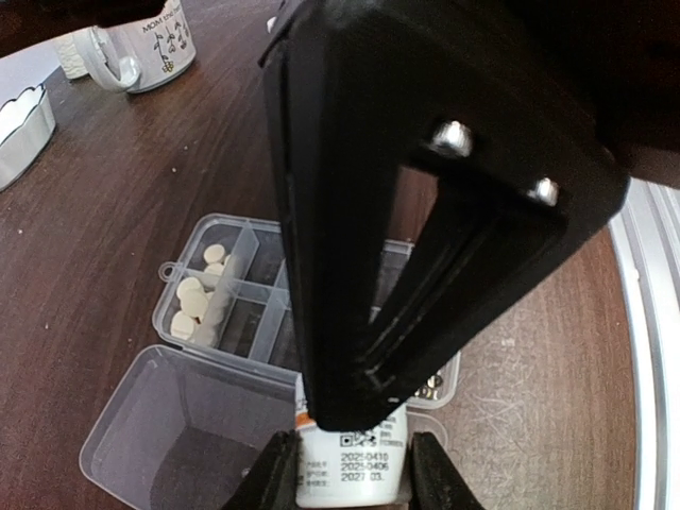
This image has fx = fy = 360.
The camera's distance to the containers at (247, 303) comes out to 155 millimeters.
Looking through the camera, the surface at (253, 287) is about 158 millimeters away.
Between the surface at (595, 333) and the surface at (478, 295), the one that comes first in depth is the surface at (478, 295).
From the containers at (247, 303) to the surface at (478, 295) it is 115 millimeters.
The surface at (438, 436) lies at roughly 125 millimeters from the camera.
